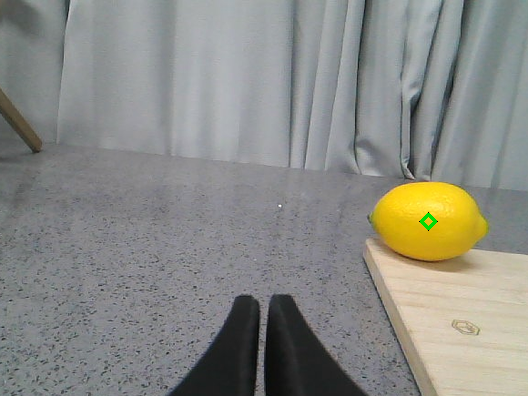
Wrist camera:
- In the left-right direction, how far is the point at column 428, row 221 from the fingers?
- Right 5.2 inches
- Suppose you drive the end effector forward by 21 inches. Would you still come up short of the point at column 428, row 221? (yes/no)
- No
